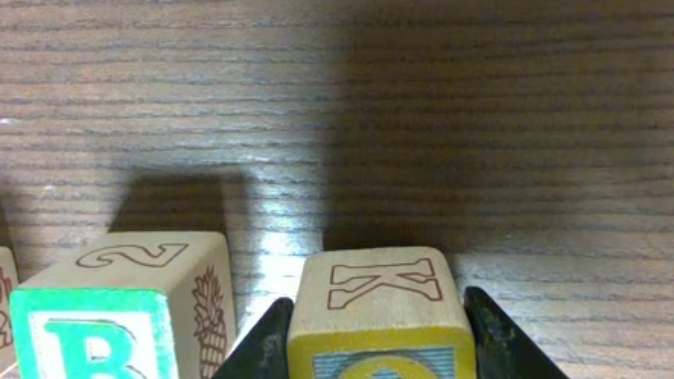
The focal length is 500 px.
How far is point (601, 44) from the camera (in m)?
0.100
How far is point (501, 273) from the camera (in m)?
0.111
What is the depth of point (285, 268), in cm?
11.5
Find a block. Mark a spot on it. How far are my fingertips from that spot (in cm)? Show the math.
Where the fingertips would meet: pixel (367, 339), depth ~ 9.5 cm
Block: pixel (381, 341), depth ~ 7.8 cm
Ahead = object depth - fingertip depth = 7.8 - 9.5 = -1.7 cm
Right of the fingertips ~ 0.2 cm
Down from the fingertips ~ -0.6 cm
Distance = sqrt(ahead**2 + right**2 + down**2) = sqrt((-1.7)**2 + 0.2**2 + (-0.6)**2) = 1.8 cm
